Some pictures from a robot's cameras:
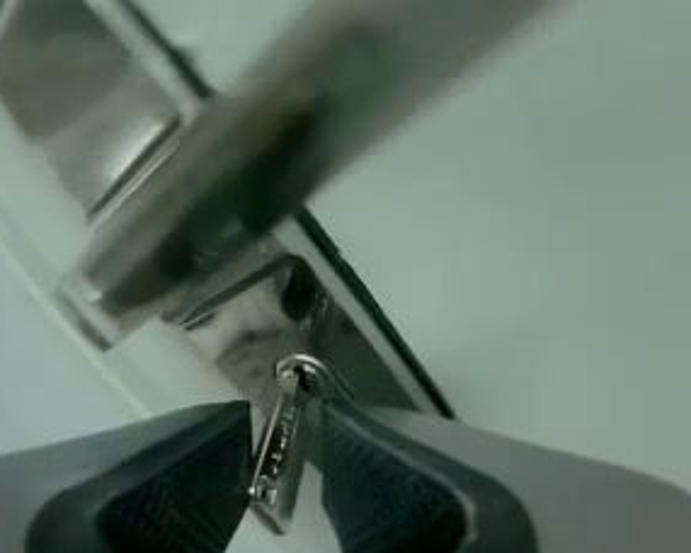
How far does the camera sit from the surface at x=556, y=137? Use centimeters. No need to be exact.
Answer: 11
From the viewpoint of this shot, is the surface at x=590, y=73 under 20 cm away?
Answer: Yep
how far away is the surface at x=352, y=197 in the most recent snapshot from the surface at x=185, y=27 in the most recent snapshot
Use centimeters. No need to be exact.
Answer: 8
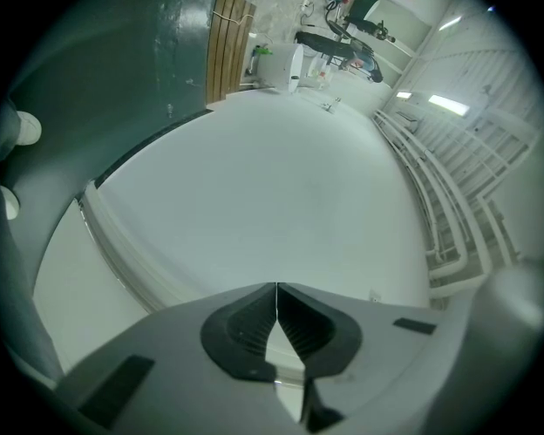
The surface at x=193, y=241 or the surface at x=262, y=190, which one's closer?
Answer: surface at x=193, y=241
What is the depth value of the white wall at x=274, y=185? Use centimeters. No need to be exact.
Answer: 62
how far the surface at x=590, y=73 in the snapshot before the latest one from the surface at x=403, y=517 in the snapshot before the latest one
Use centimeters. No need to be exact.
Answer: 13
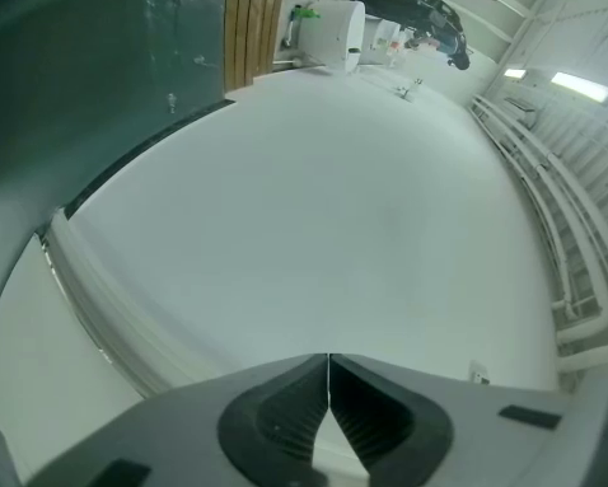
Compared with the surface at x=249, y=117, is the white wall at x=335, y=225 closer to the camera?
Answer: Yep
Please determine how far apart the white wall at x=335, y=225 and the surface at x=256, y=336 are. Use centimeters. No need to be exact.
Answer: 38
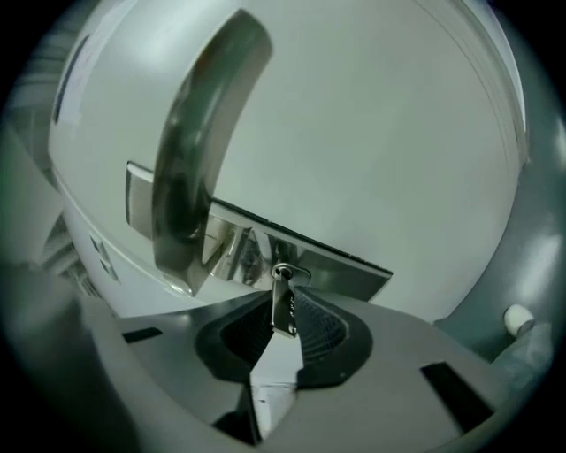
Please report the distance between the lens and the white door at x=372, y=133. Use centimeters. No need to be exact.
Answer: 8
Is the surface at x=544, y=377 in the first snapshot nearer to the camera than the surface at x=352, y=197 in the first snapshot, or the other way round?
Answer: surface at x=352, y=197 in the first snapshot
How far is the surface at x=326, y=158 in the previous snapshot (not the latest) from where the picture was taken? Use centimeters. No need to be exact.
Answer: 77
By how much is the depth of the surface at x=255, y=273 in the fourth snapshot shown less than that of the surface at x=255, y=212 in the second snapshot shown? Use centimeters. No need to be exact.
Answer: 40
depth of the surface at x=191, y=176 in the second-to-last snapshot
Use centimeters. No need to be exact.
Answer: 61
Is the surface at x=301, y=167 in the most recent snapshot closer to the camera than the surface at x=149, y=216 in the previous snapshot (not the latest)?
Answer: Yep
